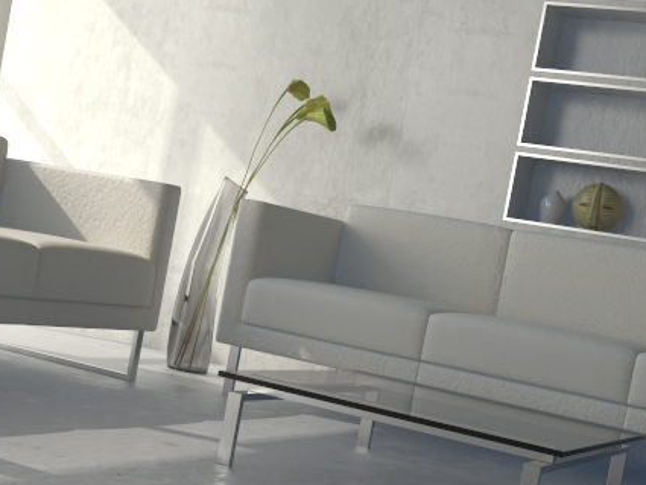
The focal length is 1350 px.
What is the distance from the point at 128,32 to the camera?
5250mm

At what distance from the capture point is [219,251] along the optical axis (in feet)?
14.7

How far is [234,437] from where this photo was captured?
2764mm

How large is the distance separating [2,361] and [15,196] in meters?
0.59

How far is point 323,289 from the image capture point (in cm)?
391

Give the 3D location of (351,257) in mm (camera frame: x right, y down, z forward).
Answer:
(94, 52, 4530)

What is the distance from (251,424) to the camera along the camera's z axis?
3469 millimetres

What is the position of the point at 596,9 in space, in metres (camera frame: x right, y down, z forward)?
(0.89, -0.76, 4.57)

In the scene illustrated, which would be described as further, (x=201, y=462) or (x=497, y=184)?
(x=497, y=184)

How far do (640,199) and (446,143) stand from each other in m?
0.67

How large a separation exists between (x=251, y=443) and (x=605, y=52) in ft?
7.27

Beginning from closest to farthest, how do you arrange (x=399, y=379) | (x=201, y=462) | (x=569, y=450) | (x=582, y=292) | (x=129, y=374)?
(x=569, y=450) → (x=201, y=462) → (x=399, y=379) → (x=129, y=374) → (x=582, y=292)

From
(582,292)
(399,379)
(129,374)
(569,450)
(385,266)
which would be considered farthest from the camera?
(385,266)

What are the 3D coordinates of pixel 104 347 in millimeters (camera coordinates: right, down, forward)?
(-785, 376, 4784)

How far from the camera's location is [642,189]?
4615mm

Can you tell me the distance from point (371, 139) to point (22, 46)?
1.61 meters

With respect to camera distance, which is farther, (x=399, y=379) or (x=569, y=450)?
(x=399, y=379)

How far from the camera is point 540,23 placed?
4580 mm

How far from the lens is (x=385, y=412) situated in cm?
263

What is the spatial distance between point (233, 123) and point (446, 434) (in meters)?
2.57

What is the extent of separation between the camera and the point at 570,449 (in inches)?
100

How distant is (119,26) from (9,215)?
53.8 inches

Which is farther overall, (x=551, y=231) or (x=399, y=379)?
(x=551, y=231)
